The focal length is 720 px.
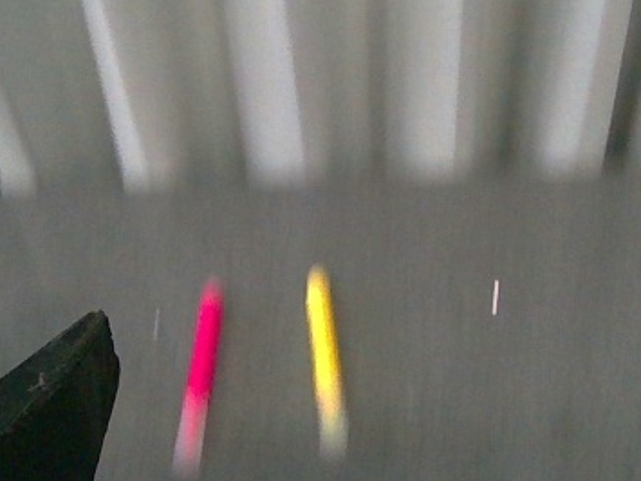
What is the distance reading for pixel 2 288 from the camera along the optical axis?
570 millimetres

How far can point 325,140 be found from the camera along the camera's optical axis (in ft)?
2.23

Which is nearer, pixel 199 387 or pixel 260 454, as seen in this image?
pixel 260 454

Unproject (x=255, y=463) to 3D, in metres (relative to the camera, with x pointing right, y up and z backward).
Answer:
(-0.037, -0.126, -0.424)

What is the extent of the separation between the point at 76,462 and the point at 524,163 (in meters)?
0.65

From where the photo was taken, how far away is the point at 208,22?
0.63 metres

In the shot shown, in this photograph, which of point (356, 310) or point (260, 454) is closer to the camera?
point (260, 454)

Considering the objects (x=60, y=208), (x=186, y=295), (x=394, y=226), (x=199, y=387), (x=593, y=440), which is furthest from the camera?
(x=60, y=208)

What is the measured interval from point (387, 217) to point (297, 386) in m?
0.20

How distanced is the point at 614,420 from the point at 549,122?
300 mm

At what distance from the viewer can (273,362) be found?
487 mm

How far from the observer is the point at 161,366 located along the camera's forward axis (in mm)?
490

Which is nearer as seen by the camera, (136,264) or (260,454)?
(260,454)

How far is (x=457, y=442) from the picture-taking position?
42.8cm

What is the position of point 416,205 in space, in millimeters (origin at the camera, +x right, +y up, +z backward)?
(85, 32, -637)

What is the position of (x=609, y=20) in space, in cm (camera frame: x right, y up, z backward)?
(23.2, 17.6, -55.5)

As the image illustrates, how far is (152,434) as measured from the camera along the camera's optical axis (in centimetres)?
44.3

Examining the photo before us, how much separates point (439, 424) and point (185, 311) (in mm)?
203

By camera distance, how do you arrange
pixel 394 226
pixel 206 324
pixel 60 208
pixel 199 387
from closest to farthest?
pixel 199 387
pixel 206 324
pixel 394 226
pixel 60 208

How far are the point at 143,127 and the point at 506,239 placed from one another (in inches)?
12.91

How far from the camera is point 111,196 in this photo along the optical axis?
66.9 centimetres

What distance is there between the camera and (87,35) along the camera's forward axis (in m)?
0.57

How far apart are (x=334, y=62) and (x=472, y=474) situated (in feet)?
1.25
